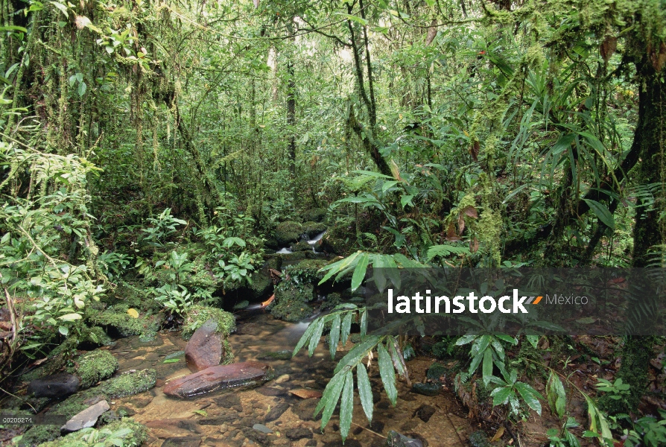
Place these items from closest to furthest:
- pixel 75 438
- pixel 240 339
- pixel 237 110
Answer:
pixel 75 438
pixel 240 339
pixel 237 110

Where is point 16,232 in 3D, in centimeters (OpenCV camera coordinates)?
(-265, 8, 309)

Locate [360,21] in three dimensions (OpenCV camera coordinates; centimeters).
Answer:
(20, -147, 268)

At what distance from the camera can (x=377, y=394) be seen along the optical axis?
3.10 metres

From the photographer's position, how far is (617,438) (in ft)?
6.51

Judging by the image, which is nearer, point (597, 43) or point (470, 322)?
point (597, 43)

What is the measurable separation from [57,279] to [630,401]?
3969 millimetres

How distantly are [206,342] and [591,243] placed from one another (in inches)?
137

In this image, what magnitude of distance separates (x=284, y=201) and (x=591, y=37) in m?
7.08

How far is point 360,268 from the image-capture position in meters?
1.72

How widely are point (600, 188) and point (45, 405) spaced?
13.9 feet

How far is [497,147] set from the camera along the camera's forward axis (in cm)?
308

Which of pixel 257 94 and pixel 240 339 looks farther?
pixel 257 94

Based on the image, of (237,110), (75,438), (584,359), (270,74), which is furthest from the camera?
(270,74)

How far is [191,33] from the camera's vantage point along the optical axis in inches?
205

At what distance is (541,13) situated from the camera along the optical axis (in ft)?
6.47

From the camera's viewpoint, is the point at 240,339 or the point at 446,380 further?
the point at 240,339

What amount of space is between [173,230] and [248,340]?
6.45 ft

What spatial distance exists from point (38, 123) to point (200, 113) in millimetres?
3325

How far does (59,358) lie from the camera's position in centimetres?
318

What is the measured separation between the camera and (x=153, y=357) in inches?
151

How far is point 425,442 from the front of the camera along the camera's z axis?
2.49 metres

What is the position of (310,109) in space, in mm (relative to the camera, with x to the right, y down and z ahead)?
(-474, -2386, 7699)
